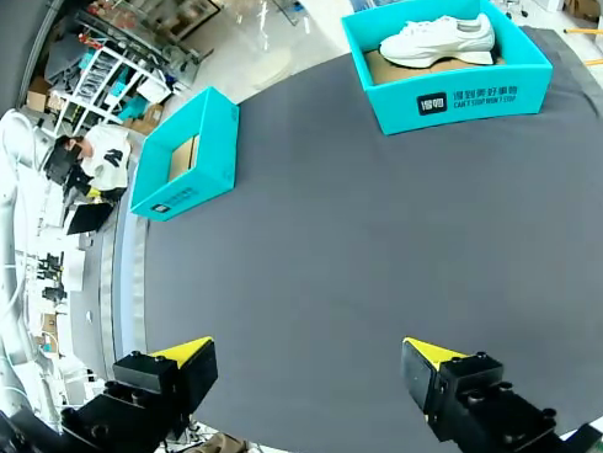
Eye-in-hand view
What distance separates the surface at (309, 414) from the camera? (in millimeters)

422

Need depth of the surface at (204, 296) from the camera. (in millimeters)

635

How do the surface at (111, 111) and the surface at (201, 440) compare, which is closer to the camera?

surface at (201, 440)

